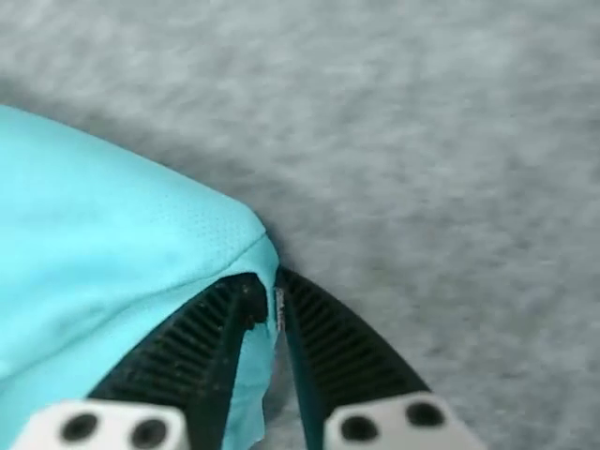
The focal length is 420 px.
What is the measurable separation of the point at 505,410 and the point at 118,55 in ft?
0.540

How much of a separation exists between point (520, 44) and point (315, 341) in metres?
0.095

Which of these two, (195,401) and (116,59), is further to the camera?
(116,59)

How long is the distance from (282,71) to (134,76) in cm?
4.1

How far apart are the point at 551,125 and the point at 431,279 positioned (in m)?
0.055

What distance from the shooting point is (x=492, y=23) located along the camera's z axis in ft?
0.371

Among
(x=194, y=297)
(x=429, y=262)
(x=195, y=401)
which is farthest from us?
(x=429, y=262)

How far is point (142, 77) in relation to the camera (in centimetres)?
11.9

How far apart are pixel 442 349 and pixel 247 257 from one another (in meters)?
0.071

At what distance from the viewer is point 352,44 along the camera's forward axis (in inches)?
4.53

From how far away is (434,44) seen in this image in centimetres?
11.5

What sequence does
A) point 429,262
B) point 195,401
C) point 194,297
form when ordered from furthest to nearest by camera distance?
point 429,262
point 194,297
point 195,401

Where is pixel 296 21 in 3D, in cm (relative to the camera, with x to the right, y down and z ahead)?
(0.0, -5.3, 11.4)

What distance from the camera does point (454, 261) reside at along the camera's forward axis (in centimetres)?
13.1

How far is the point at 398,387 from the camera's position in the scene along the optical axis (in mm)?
84

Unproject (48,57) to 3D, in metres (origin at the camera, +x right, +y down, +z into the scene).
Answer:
(-0.069, -0.045, 0.119)

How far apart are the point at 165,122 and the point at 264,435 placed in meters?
0.112

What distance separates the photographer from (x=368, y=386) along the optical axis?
8.5 centimetres

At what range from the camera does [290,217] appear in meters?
0.129

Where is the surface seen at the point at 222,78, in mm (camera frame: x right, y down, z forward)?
(-20, -39, 118)

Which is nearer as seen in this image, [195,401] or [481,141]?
[195,401]

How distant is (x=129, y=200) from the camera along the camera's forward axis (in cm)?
12.1
